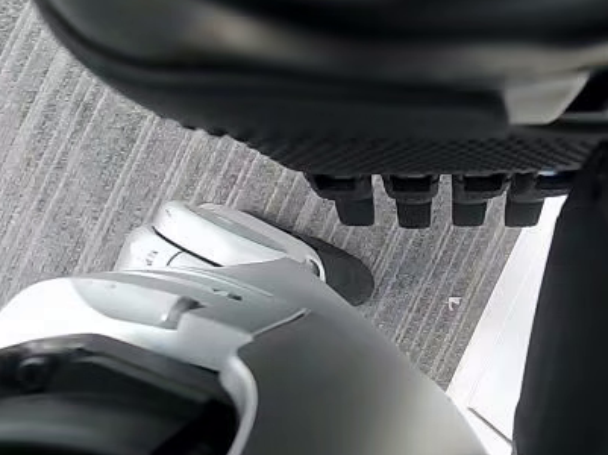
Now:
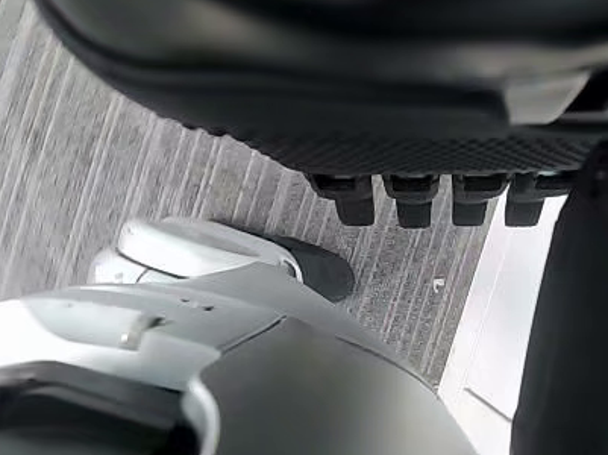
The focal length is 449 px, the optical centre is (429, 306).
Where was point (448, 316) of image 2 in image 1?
[458, 334]
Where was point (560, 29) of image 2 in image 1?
on the gripper
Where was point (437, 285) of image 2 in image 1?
[452, 303]
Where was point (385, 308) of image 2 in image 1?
[399, 318]
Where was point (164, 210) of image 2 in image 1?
[199, 196]
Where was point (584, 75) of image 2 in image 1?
on the gripper
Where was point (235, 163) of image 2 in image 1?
hidden
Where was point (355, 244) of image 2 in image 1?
[378, 253]
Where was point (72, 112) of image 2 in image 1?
hidden
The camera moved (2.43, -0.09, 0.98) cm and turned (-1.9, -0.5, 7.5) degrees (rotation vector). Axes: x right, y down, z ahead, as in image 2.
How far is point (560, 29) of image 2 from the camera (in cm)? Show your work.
Match in image 1: it moves with the camera, so can't triangulate
Depth ≈ 4.9 cm
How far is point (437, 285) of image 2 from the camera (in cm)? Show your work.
Match in image 1: (452, 303)
Lens distortion: small
Without the rotation = (452, 303) rotated by (1.9, 0.5, -7.5) degrees = (454, 285)
Disparity in x = 454 - 437 = 17 px
Pixels from centre = 454 - 429 = 25 px
Depth = (focal length × move right - pixels from centre × move ahead) / disparity = (449 × 2.43 - 25 × 0.98) / 17 = (1091.07 - 24.5) / 17 = 1066.57 / 17 = 62.7 cm
